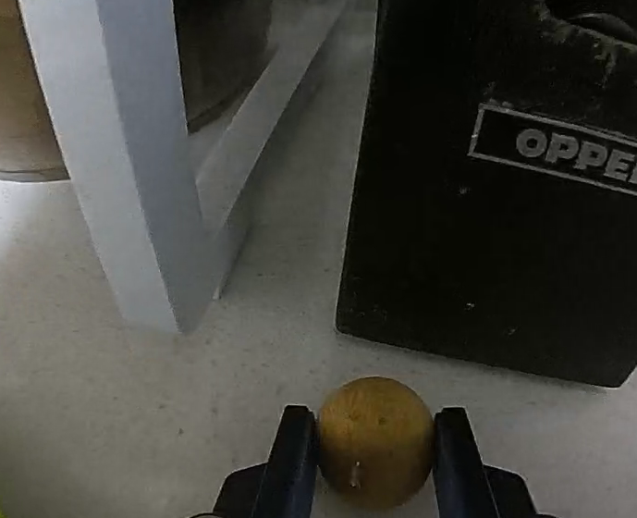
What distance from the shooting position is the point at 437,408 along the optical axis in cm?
13.7

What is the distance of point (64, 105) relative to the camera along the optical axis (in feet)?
0.252

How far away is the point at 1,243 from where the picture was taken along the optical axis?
16.6cm

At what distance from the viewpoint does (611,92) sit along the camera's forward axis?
0.087m

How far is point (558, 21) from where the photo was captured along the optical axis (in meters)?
0.082

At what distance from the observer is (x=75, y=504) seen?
0.118m

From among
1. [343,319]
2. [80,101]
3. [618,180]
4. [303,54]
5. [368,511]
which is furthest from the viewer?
[303,54]

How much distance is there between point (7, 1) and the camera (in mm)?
126

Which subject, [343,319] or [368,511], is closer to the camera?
[368,511]

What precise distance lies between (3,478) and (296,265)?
0.101 m

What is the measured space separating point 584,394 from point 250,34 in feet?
0.519

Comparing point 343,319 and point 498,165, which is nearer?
point 498,165

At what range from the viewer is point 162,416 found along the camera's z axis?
0.134m

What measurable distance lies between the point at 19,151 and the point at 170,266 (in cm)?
9.7

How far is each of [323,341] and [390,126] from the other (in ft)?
0.218

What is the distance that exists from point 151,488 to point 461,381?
8.3cm

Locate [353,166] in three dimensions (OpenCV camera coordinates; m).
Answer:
(0.012, -0.032, 0.192)

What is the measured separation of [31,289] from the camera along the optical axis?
0.510 feet

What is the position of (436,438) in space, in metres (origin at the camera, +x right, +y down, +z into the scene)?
(0.024, 0.036, 0.110)

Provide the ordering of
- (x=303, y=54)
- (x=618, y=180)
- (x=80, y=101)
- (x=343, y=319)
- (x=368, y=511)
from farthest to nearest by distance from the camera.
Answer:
(x=303, y=54) → (x=343, y=319) → (x=368, y=511) → (x=618, y=180) → (x=80, y=101)

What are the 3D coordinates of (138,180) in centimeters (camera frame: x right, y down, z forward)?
(-3.0, -1.3, 8.9)

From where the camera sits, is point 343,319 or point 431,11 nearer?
point 431,11

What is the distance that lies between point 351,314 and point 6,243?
0.115 metres
